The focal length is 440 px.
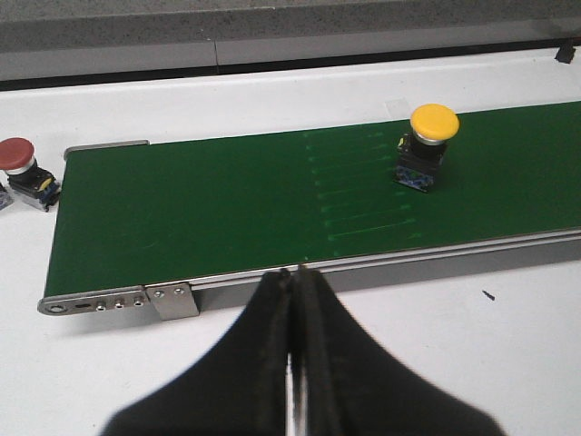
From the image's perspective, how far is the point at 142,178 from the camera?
0.409m

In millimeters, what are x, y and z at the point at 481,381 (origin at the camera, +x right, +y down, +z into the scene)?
(162, 155, 382)

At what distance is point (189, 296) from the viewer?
371mm

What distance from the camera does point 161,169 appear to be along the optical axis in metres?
0.415

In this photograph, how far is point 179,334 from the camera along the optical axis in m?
0.398

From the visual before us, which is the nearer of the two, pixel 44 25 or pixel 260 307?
pixel 260 307

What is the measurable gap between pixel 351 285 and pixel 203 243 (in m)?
0.151

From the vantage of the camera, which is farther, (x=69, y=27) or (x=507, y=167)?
(x=69, y=27)

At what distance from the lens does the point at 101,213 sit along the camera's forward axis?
1.265 feet

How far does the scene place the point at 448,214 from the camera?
394 millimetres

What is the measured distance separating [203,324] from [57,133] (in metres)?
0.299

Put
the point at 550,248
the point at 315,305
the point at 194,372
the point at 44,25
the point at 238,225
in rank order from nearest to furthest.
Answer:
the point at 194,372 < the point at 315,305 < the point at 238,225 < the point at 550,248 < the point at 44,25

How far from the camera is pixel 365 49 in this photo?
1.998 ft

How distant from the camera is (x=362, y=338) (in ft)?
0.272

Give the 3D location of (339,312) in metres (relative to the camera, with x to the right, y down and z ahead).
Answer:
(0.010, 0.024, 0.093)

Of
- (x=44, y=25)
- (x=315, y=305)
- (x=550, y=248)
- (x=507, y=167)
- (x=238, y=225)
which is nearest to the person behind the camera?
(x=315, y=305)

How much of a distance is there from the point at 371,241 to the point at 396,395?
1.041 feet

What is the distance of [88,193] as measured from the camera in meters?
0.397

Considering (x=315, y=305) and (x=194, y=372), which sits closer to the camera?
(x=194, y=372)

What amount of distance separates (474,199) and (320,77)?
28.4 centimetres

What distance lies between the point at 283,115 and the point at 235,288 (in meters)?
0.235

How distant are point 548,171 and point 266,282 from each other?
406 mm

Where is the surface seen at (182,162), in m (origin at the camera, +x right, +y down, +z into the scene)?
(-0.102, -0.034, 0.421)
